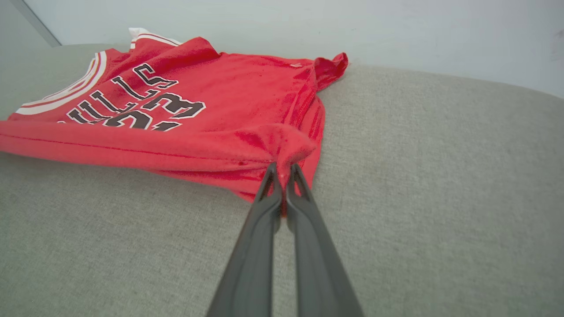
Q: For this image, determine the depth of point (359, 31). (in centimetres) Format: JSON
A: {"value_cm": 44.0}
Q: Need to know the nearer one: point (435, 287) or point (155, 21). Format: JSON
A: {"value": "point (435, 287)"}
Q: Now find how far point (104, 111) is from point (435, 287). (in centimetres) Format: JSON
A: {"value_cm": 38.8}
